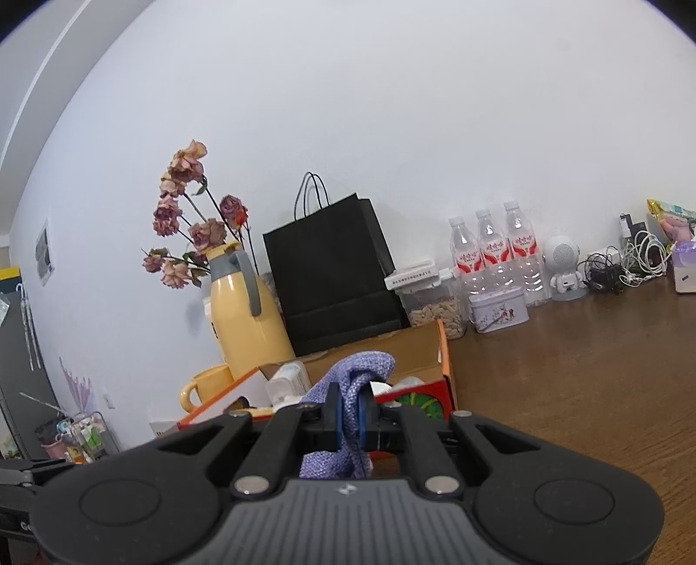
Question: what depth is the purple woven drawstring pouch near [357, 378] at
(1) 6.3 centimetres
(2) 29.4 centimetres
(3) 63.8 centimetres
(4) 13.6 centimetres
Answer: (4)

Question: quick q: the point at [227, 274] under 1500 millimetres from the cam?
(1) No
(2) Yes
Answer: (2)

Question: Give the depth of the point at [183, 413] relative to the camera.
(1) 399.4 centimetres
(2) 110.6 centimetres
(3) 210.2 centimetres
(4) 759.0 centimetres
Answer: (2)

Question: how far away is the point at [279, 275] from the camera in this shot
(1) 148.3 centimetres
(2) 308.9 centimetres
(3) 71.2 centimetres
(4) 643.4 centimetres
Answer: (3)

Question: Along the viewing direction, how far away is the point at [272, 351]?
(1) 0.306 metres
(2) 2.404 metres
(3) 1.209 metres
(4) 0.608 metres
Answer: (4)

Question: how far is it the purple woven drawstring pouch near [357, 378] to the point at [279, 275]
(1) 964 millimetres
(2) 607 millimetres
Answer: (2)

